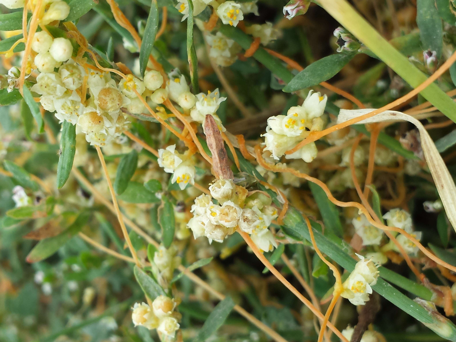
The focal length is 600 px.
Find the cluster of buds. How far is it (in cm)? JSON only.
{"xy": [233, 215], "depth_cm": 8.0}
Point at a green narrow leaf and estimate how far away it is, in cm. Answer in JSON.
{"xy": [318, 71], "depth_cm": 8.9}
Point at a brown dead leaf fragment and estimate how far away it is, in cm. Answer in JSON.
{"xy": [217, 148], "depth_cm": 8.5}
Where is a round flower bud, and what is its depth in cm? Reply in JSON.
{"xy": [70, 75], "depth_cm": 8.3}
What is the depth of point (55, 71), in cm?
8.4
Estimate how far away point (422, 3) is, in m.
0.09
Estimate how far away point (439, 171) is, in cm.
8.5
